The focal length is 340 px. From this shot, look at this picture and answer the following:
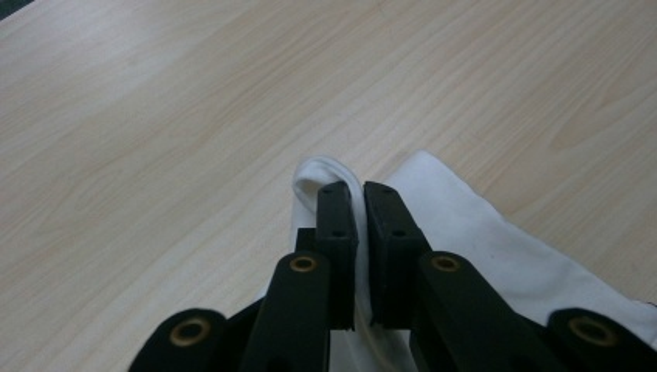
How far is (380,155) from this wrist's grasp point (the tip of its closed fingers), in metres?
0.12

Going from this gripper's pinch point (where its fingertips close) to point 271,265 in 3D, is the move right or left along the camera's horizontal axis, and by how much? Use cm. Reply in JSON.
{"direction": "left", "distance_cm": 4.4}

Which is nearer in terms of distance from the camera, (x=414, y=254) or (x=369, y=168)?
(x=414, y=254)

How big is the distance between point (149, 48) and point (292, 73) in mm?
110

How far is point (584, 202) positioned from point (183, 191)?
26.1 centimetres

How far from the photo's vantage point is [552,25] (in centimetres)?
25.3

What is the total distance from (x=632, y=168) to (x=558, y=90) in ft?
0.23

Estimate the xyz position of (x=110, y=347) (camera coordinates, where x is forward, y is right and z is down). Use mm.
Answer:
(195, -127, 95)

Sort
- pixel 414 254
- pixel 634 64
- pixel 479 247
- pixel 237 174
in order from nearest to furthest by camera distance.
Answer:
1. pixel 414 254
2. pixel 479 247
3. pixel 237 174
4. pixel 634 64

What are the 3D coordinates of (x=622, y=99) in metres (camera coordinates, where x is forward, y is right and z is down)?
(0.235, 0.207, -0.061)

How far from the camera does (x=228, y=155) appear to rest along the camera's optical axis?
0.23 metres

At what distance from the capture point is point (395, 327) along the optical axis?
82 millimetres

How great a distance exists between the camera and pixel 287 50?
0.818 feet

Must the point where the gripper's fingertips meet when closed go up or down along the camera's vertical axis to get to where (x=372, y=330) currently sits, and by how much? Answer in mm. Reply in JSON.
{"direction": "down", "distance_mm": 33}

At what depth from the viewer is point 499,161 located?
22.3 cm

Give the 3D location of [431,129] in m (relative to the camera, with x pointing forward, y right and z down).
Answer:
(0.231, 0.071, -0.039)

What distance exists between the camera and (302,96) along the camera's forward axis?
0.24m

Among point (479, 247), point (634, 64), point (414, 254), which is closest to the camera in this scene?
point (414, 254)

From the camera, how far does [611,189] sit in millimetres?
217

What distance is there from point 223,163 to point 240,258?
6.4 centimetres

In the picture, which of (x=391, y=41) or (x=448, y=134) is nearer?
(x=448, y=134)

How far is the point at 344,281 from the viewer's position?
0.08 meters

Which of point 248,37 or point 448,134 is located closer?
point 448,134

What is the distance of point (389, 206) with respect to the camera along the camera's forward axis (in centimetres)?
9.3

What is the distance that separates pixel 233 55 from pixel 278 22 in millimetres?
43

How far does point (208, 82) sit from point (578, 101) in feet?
0.86

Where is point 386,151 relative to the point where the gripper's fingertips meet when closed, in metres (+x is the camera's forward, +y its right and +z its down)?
(0.113, 0.029, -0.031)
